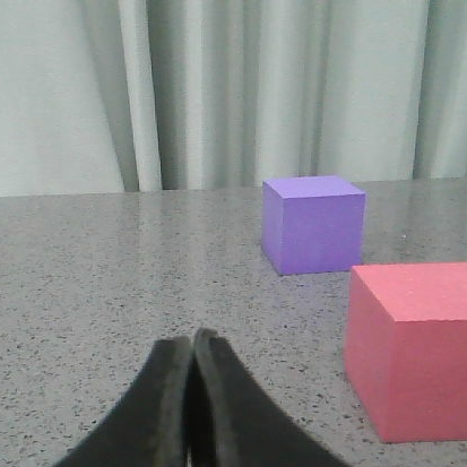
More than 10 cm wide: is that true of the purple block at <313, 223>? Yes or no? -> no
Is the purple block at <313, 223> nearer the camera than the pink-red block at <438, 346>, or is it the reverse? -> the pink-red block
